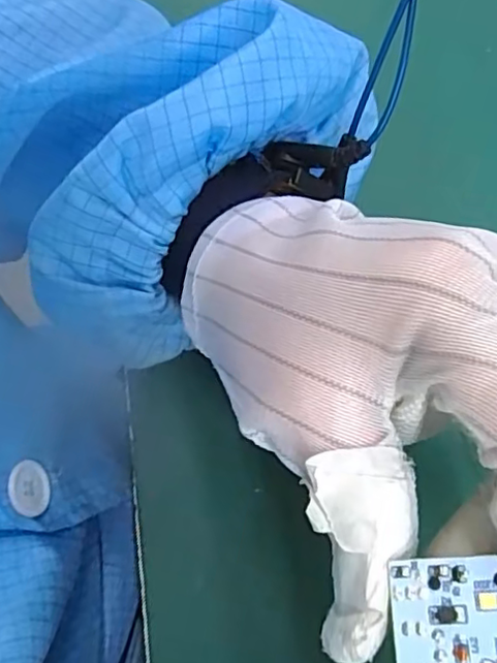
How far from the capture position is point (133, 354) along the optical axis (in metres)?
0.215

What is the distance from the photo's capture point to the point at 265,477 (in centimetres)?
21.9

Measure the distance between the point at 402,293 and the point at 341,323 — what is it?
1.5cm

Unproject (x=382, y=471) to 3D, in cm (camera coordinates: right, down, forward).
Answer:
(2.9, 2.9, 13.3)

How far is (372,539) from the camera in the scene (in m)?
0.128

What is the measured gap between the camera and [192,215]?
17.5 centimetres

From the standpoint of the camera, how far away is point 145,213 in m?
0.171

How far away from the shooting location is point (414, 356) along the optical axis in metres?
0.126

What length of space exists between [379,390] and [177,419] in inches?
4.35

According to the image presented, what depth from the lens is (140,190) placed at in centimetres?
16.8

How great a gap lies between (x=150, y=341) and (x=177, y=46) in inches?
3.66

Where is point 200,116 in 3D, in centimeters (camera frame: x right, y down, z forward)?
(-1.1, -5.5, 15.5)

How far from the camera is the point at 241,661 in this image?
20.1cm

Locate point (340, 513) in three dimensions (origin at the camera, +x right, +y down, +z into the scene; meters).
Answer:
(0.020, 0.038, 0.133)

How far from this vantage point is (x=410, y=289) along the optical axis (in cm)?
12.3
